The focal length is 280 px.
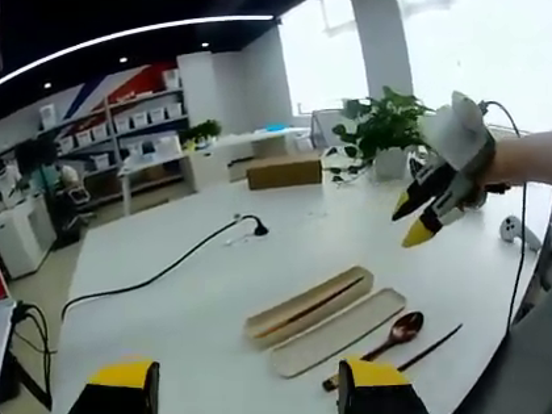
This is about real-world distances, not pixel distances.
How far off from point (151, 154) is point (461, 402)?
148.78 inches

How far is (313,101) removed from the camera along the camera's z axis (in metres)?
4.29

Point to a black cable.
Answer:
(172,266)

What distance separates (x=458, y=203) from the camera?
283mm

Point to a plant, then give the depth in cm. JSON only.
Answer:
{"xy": [389, 128], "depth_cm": 99.1}

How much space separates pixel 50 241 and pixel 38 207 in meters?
0.57

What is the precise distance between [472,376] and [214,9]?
5.23 metres

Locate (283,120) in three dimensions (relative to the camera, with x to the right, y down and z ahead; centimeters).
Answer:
(14.9, -166.0, 513.8)

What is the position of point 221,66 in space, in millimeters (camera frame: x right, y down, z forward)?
(-1180, -3229, 5672)

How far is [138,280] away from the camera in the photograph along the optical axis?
575 mm

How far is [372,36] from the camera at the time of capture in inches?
108.61

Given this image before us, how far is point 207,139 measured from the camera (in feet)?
11.40

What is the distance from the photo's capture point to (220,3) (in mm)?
3618

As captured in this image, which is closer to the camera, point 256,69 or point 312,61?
point 312,61

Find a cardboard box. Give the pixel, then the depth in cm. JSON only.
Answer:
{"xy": [284, 171], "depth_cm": 111.0}

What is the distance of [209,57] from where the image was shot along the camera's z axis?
5.44m

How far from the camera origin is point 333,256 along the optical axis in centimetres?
58.0

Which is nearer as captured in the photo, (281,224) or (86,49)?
(281,224)

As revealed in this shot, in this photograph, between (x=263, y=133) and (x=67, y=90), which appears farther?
(x=67, y=90)

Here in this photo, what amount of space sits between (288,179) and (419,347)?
0.87m

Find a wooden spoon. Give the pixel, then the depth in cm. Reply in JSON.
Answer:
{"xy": [393, 335], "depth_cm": 33.8}
